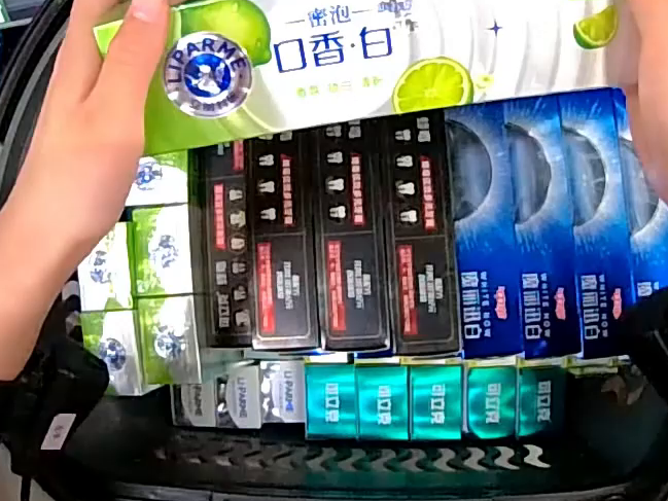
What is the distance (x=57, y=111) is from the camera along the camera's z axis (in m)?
0.215

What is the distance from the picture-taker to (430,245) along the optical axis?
1.185 feet

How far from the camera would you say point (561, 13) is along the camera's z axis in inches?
8.44

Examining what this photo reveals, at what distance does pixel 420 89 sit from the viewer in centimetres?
23.2

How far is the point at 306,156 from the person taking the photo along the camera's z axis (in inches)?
14.70

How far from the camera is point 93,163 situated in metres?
0.210
